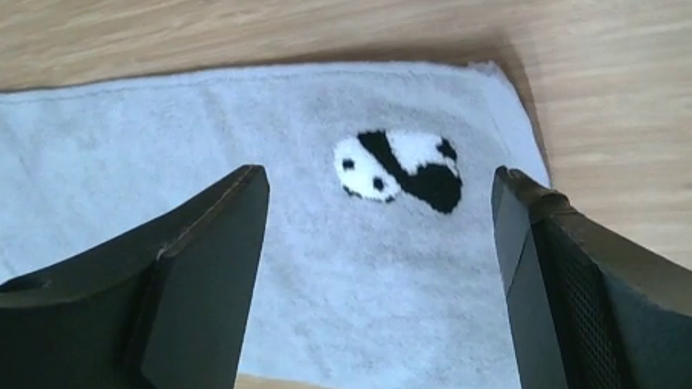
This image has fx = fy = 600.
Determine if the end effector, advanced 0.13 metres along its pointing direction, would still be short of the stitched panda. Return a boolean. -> False
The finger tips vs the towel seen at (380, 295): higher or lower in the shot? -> Higher.
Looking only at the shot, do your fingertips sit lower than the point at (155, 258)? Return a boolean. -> False.
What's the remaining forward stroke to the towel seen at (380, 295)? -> About 0.059 metres.
